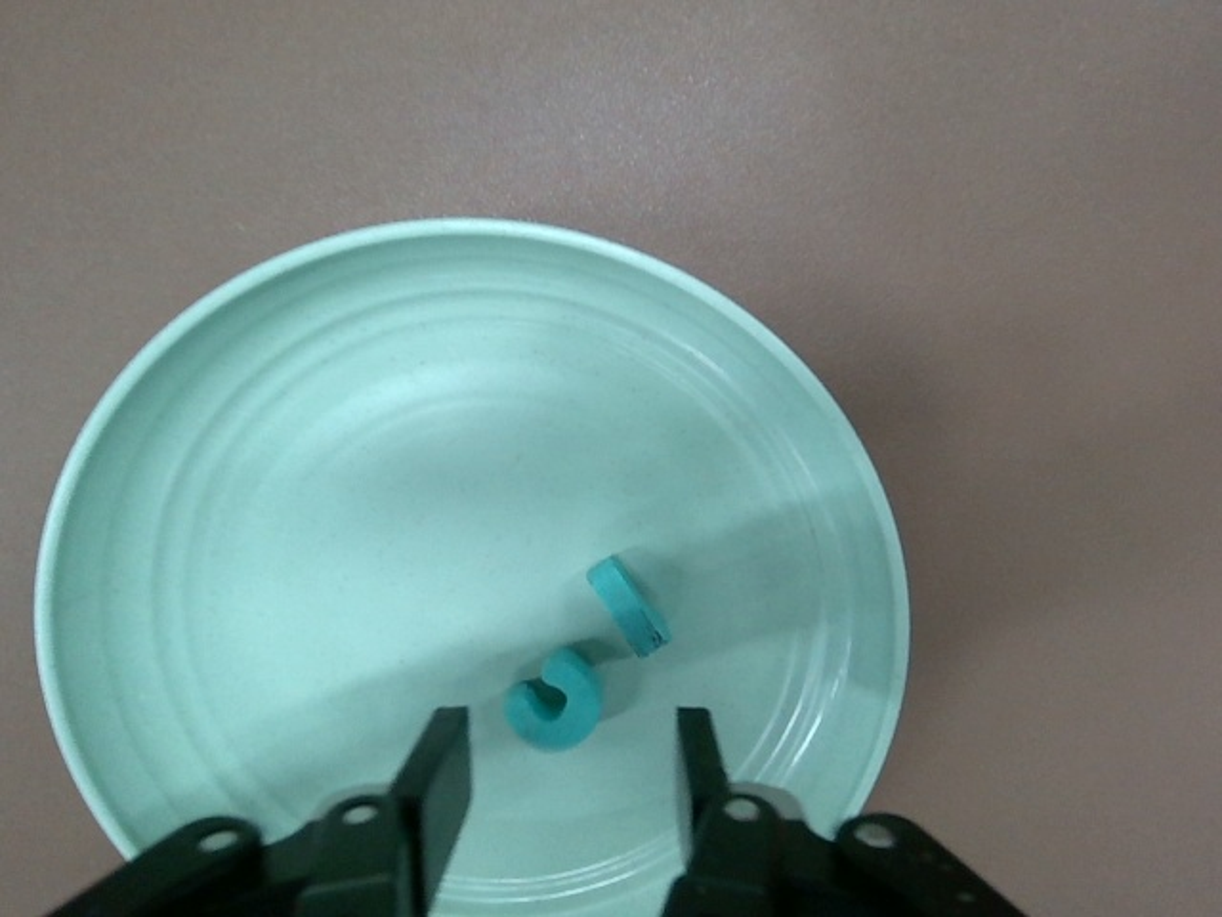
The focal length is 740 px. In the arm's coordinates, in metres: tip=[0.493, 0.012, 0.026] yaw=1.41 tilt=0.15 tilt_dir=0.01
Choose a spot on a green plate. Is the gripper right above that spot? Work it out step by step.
Green plate: pixel (340, 497)
Going straight down, the gripper lands at: (573, 696)
Gap right in the picture ≈ -0.056 m
Gap up in the picture ≈ 0.050 m
Picture right, in the arm's axes = (cos(yaw), sin(yaw)) = (cos(1.41), sin(1.41)) = (0.160, 0.987)
Picture up, in the arm's axes = (-sin(yaw), cos(yaw)) = (-0.987, 0.160)
Move = gap right * picture right + gap up * picture up = -0.056 * (0.160, 0.987) + 0.050 * (-0.987, 0.160) = (-0.058, -0.047) m
New position = tip + move = (0.493, 0.012) + (-0.058, -0.047) = (0.435, -0.035) m
Distance to move = sqrt((-0.058)^2 + (-0.047)^2) = 0.075 m
Lined up (within 0.02 m)? 0.075 >= 0.02, so no
